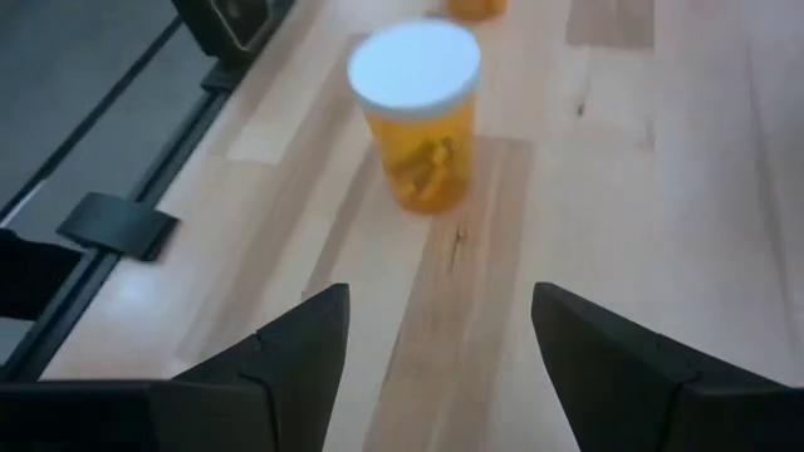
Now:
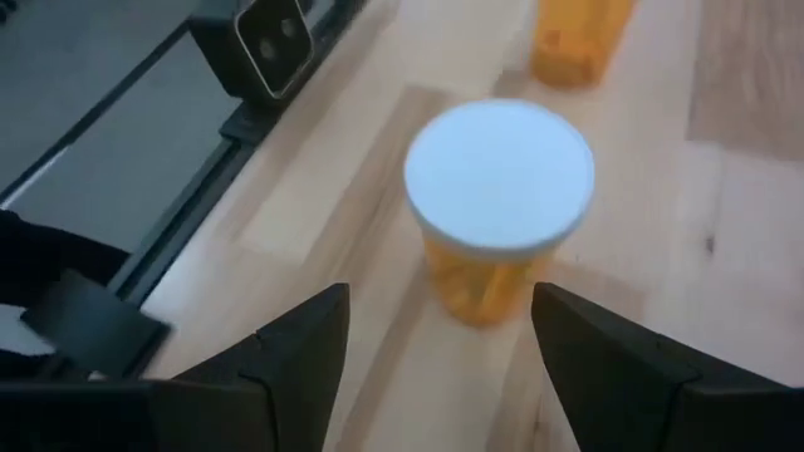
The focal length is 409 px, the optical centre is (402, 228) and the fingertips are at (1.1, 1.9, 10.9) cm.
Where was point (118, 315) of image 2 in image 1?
[136, 216]
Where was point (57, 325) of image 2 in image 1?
[88, 229]
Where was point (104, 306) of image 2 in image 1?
[124, 210]
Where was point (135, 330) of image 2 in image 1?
[149, 225]
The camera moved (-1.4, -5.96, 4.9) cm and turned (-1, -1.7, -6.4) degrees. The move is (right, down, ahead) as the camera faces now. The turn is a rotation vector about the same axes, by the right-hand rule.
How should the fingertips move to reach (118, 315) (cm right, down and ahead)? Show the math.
In image 1: (136, 216)
Lens distortion: small
Without the rotation = (136, 216) rotated by (1, 1.7, 6.4) degrees = (156, 181)
Disparity in y = 181 - 315 = -134 px
Pixels from centre = 181 - 228 = -47 px
Depth = (focal length * move down - pixels from centre * move ahead) / disparity = (409 * (-5.96) - (-47) * 4.9) / (-134) = (-2437.64 - (-230.3)) / (-134) = -2207.34 / (-134) = 16.5 cm
Right of the camera ~ -11.6 cm
Down from the camera ~ 3.6 cm
From the fingertips = (right, down, depth) - fingertips = (-11.6, 3.6, 16.5) - (1.1, 1.9, 10.9) = (-12.7, 1.7, 5.6) cm
Between the fingers? no
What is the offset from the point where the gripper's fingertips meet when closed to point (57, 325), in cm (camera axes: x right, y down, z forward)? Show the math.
In image 1: (88, 229)
Lens distortion: small
Without the rotation = (88, 229) rotated by (1, 1.7, 6.4) degrees = (109, 188)
Disparity in y = 188 - 325 = -137 px
Pixels from centre = 188 - 228 = -40 px
Depth = (focal length * move down - pixels from centre * move ahead) / disparity = (409 * (-5.96) - (-40) * 4.9) / (-137) = (-2437.64 - (-196)) / (-137) = -2241.64 / (-137) = 16.4 cm
Right of the camera ~ -14.1 cm
Down from the camera ~ 4.0 cm
From the fingertips = (right, down, depth) - fingertips = (-14.1, 4.0, 16.4) - (1.1, 1.9, 10.9) = (-15.2, 2.1, 5.5) cm
Between the fingers? no
